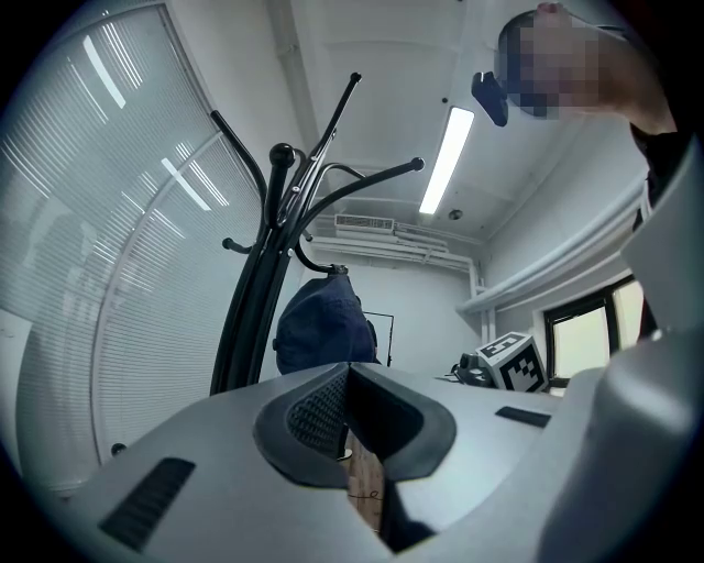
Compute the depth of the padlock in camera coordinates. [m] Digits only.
can't see any padlock
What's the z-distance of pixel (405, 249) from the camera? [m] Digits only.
2.48
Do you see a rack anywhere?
yes
